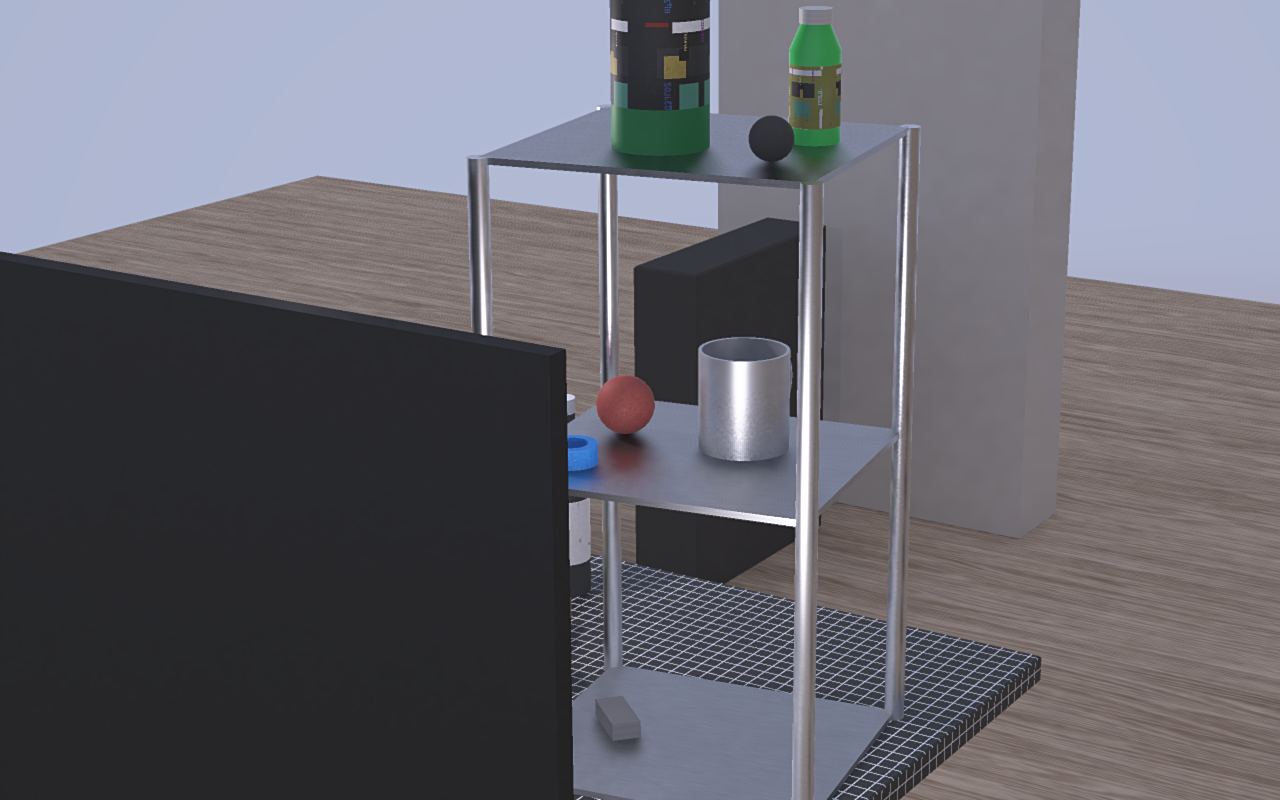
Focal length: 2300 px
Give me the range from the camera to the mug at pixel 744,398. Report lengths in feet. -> roughly 7.0 feet
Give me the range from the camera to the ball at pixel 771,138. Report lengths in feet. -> roughly 6.4 feet
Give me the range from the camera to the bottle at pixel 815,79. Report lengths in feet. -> roughly 6.7 feet
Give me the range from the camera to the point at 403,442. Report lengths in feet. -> roughly 5.4 feet
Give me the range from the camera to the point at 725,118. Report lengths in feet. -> roughly 7.2 feet
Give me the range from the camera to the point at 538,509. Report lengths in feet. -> roughly 5.3 feet
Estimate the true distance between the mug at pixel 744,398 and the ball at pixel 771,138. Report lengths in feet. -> roughly 0.9 feet
